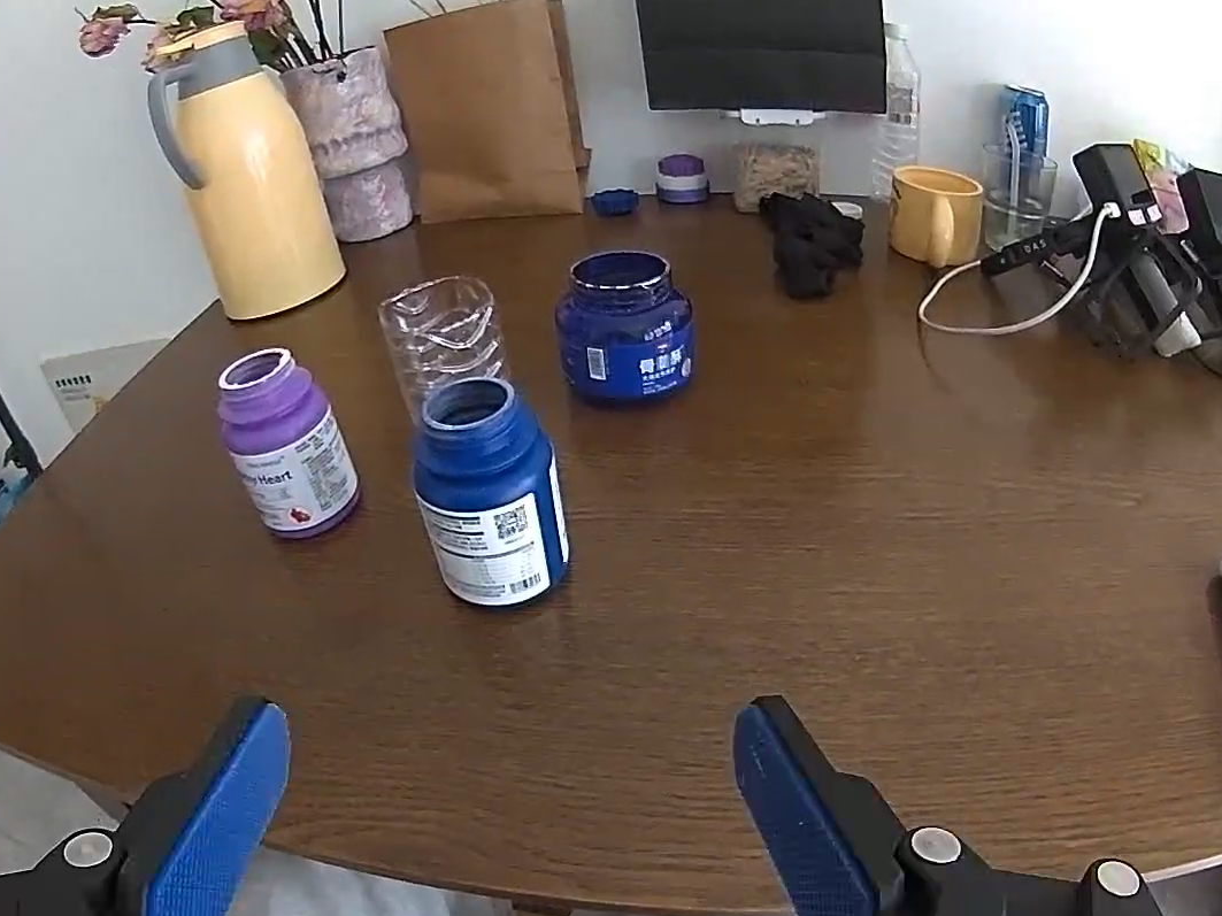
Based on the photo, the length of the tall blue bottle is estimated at 0.108 m.
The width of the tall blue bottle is 0.062 m.
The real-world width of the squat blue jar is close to 0.083 m.
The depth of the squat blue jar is 0.407 m.
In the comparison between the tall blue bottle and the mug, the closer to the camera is the tall blue bottle.
